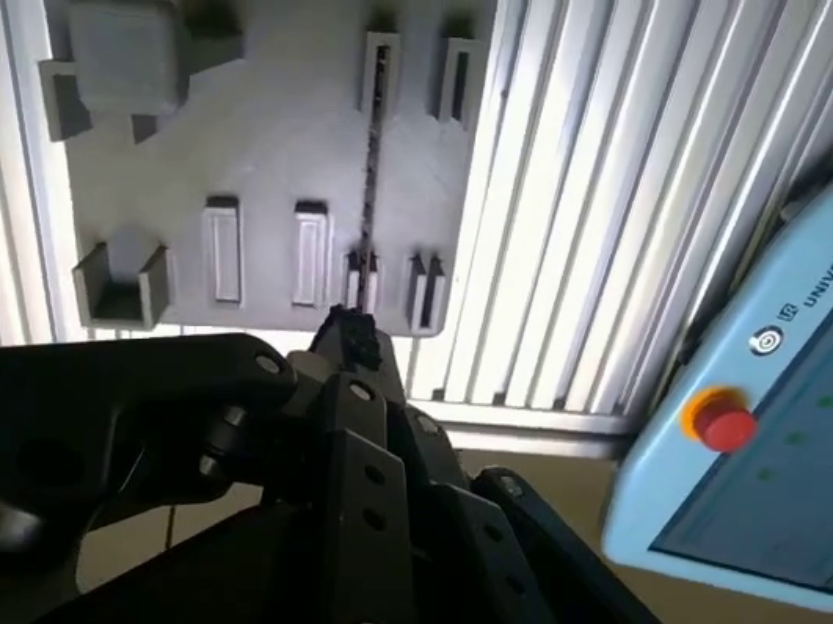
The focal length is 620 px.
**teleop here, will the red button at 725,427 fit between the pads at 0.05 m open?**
Yes.

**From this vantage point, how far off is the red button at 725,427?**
13.3 in.

